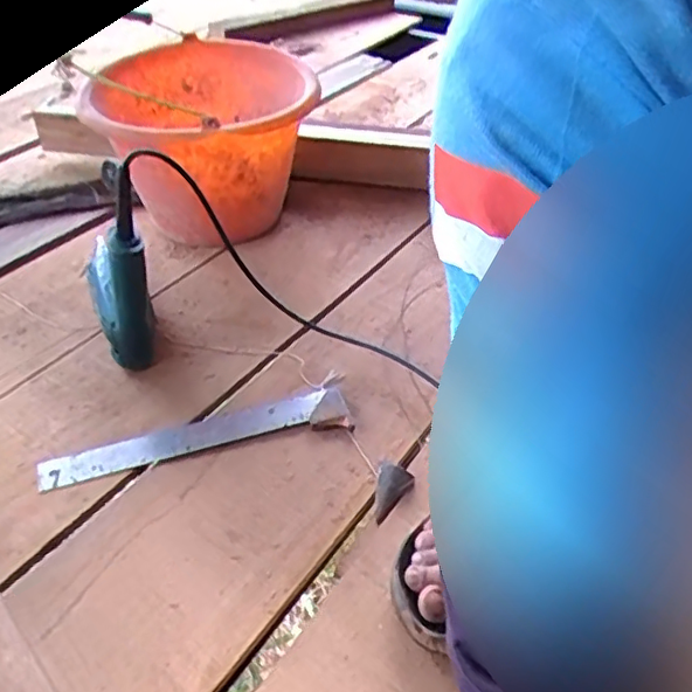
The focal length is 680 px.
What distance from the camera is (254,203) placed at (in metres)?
0.852

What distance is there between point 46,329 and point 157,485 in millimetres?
250

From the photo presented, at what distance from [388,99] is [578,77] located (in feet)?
3.790

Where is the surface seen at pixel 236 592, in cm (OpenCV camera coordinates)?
(-8.9, 20.1, 55.7)

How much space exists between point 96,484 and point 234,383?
171 millimetres

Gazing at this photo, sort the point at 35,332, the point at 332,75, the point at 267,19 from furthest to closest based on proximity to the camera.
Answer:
the point at 267,19 → the point at 332,75 → the point at 35,332

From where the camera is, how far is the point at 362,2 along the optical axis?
162.5 cm

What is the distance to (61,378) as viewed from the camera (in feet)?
2.345

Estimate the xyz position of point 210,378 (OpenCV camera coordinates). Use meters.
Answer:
(-0.143, 0.034, 0.719)

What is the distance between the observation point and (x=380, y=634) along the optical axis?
0.531 metres

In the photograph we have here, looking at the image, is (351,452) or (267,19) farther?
(267,19)

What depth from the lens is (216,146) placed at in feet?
2.522

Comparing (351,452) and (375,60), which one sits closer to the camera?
(351,452)

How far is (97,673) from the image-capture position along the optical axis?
1.661 feet

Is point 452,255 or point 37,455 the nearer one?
point 452,255

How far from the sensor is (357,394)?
2.367 ft

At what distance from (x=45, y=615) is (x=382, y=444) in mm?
335

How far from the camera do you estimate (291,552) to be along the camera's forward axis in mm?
587

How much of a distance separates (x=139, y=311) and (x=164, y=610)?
294mm

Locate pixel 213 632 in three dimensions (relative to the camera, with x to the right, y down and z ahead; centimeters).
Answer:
(-10.4, 22.4, 53.1)

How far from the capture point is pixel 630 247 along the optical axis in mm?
194

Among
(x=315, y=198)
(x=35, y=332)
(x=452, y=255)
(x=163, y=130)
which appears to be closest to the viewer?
(x=452, y=255)

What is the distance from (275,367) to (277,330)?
55 millimetres
